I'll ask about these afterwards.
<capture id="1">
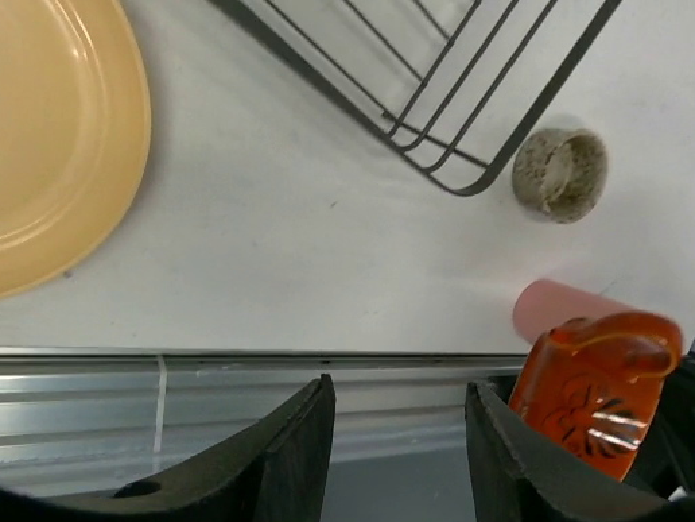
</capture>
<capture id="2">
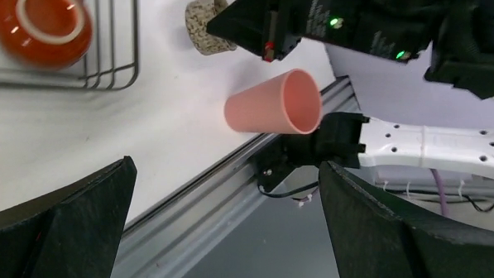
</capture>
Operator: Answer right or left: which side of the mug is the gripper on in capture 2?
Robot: right
